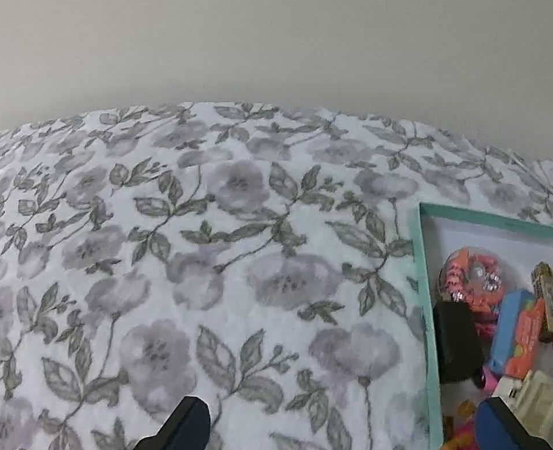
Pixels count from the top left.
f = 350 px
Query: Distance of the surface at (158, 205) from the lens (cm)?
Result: 36.3 centimeters
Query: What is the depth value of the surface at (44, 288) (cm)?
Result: 29.9 centimeters
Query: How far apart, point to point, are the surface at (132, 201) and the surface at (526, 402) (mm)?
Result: 409 millimeters
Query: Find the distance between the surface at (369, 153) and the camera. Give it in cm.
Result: 41.2 centimeters
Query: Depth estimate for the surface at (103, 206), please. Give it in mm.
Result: 368 millimeters
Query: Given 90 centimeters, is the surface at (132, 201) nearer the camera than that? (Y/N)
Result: Y
